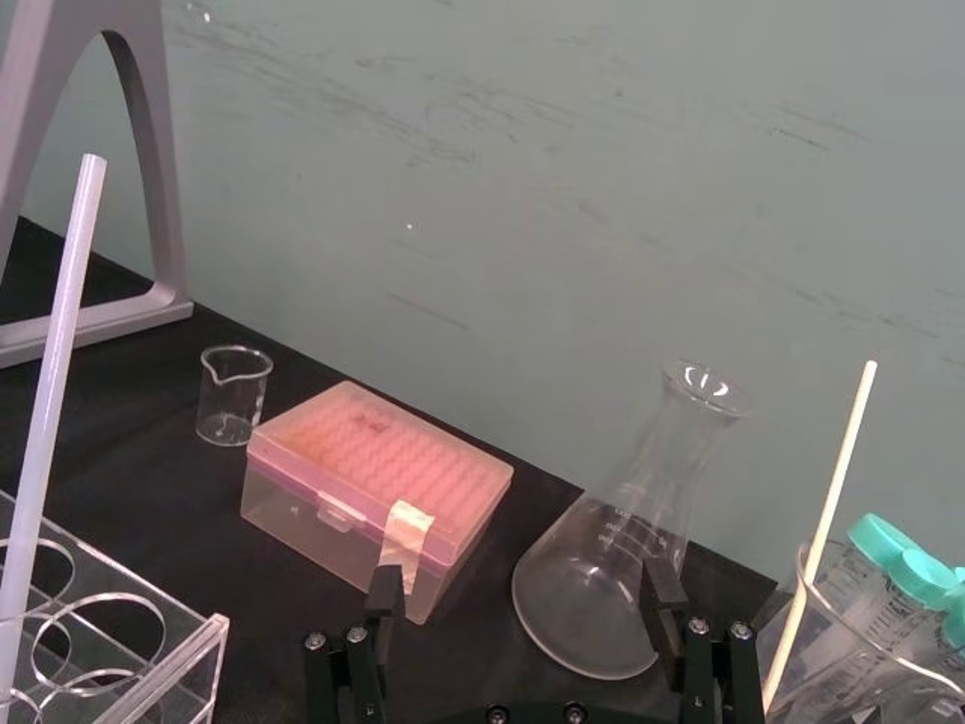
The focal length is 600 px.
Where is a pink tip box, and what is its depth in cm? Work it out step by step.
Location: (340, 460)
Edges: (263, 425), (470, 548)
Span in the image = √((470 - 263)² + (548 - 425)²) = 241 px
True span ≈ 11.7 cm
Distance from the camera = focal length × true span / span in the image = 600 × 11.7 / 241 = 29.1 cm
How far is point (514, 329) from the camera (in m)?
0.69
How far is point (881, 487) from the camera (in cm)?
60.3
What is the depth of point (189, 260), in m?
0.81
